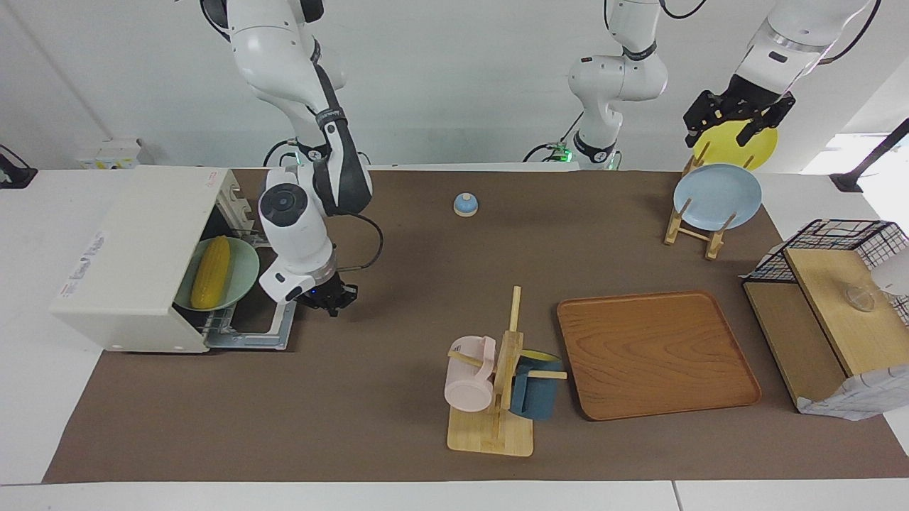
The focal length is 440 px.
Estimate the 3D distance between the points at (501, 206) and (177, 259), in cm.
74.6
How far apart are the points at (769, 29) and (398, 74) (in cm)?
132.9
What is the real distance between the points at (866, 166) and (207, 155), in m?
2.370
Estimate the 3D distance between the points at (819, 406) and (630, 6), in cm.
92.7
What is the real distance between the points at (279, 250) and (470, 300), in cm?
46.3
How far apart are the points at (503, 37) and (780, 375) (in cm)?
132.2
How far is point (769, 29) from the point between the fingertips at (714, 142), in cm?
21.1
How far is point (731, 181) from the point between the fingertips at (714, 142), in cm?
34.7
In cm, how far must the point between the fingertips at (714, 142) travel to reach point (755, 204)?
39.1
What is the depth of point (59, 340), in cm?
92.3
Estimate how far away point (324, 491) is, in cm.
77.1
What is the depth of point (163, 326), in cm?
78.6
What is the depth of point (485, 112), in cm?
183.7
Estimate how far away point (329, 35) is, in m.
1.540
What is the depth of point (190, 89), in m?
1.683
